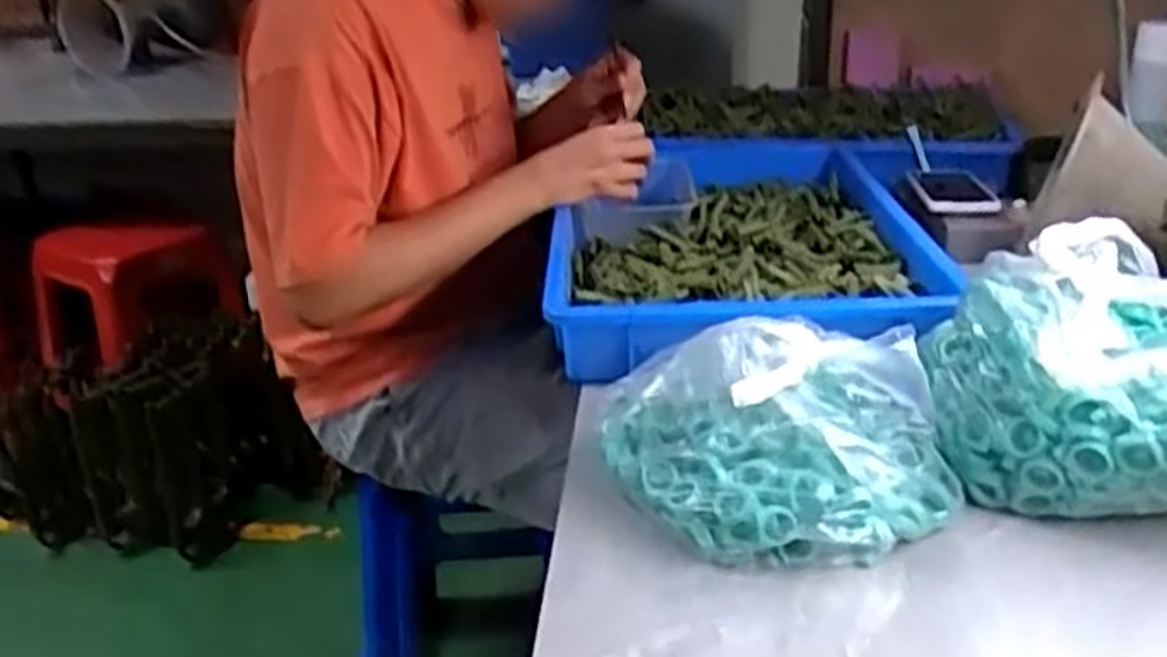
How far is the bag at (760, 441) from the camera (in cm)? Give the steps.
Edge pixels: (600, 441), (936, 441)
True span: about 22.9 cm
Span in the image = 936 - 600 = 336 px
Focal length: about 1040 px
Distance from the camera = focal length * true span / span in the image = 1040 * 22.9 / 336 = 70.9 cm
